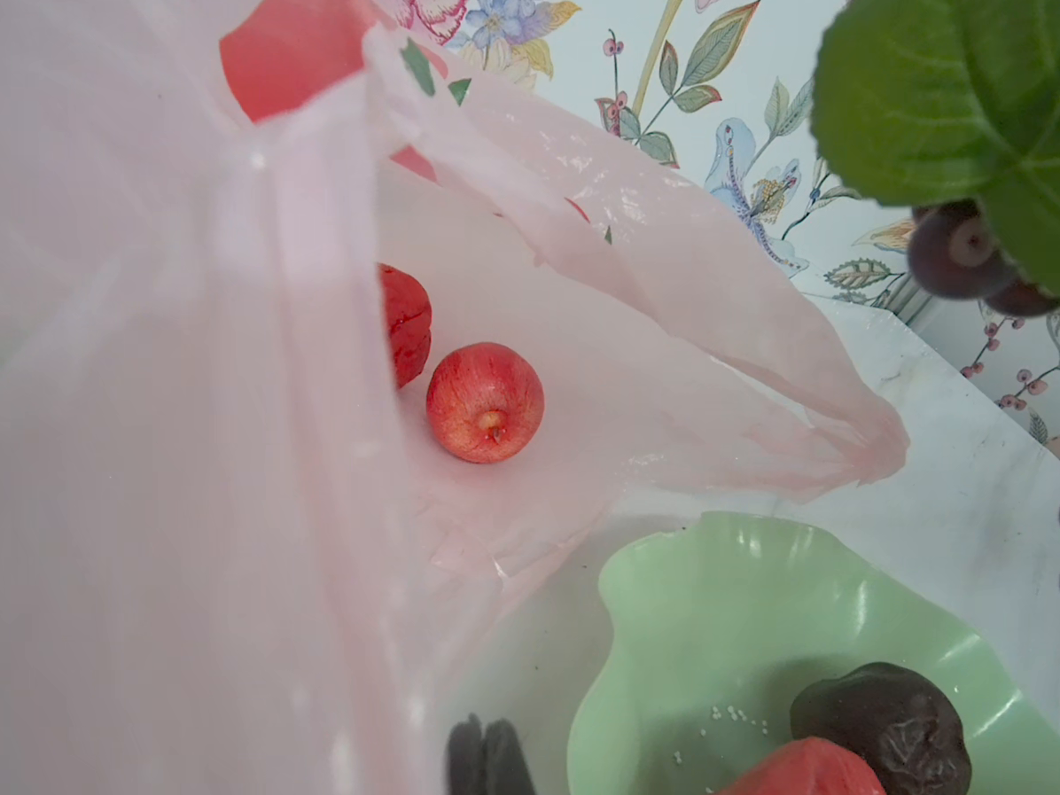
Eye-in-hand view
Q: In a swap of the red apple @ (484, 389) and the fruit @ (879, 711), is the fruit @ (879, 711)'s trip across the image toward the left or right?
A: left
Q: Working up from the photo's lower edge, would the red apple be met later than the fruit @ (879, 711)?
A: yes
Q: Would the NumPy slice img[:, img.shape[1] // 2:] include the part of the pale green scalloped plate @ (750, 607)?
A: yes
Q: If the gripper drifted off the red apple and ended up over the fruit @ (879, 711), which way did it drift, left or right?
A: right
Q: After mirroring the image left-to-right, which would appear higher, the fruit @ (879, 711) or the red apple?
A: the red apple
